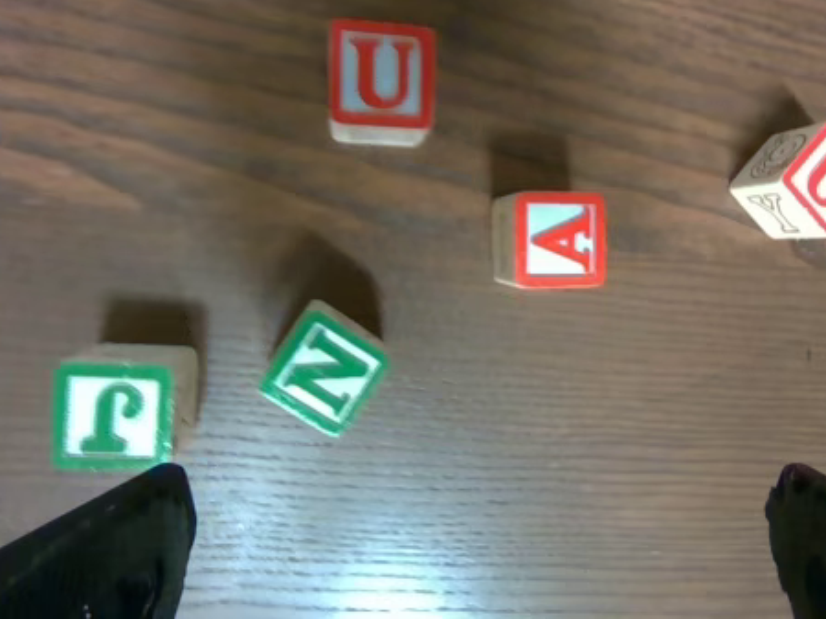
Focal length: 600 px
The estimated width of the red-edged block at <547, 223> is 3.6 cm.
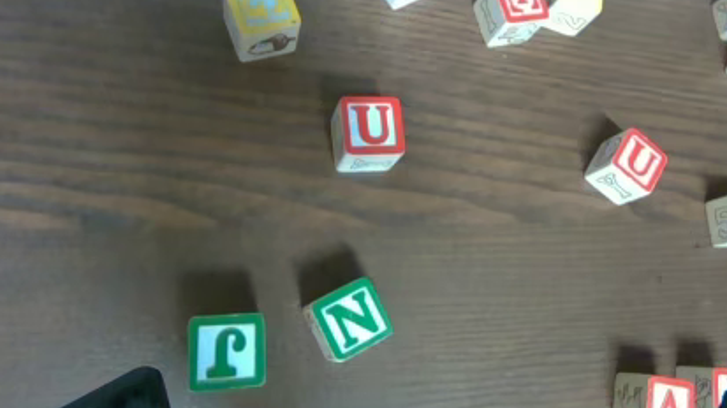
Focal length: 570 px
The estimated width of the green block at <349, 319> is 3.1 cm.
